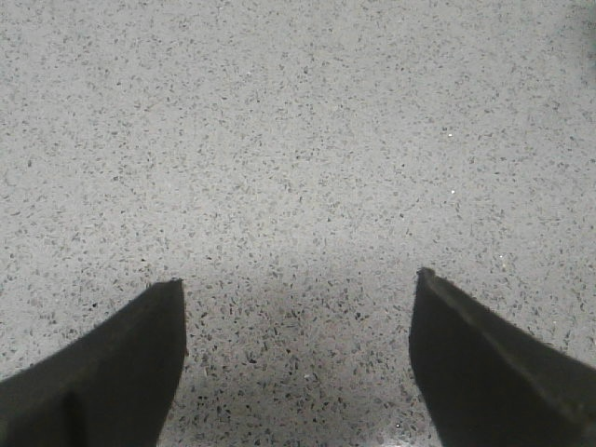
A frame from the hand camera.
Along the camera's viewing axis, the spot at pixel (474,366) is 3.4 inches out.
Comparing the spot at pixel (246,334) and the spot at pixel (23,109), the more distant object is the spot at pixel (23,109).
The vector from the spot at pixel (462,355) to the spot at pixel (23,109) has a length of 11.1 inches.
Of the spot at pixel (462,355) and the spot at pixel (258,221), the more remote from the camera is the spot at pixel (258,221).
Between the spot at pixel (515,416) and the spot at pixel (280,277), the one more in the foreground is the spot at pixel (515,416).
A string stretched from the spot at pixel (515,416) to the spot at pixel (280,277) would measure 6.8 inches.
